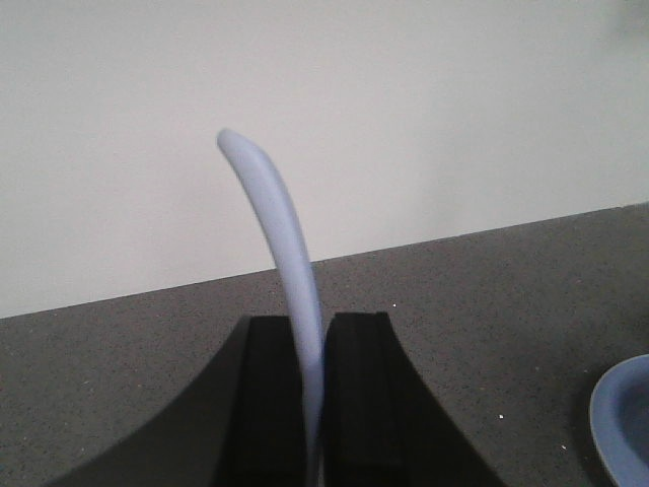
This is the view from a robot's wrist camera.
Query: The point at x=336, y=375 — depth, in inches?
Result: about 3.5 in
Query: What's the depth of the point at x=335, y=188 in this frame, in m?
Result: about 0.665 m
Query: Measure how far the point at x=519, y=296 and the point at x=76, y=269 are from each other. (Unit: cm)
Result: about 55.7 cm
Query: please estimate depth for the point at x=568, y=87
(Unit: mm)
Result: about 675 mm
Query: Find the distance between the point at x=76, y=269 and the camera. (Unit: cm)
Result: about 63.3 cm
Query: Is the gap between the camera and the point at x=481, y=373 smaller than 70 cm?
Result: yes
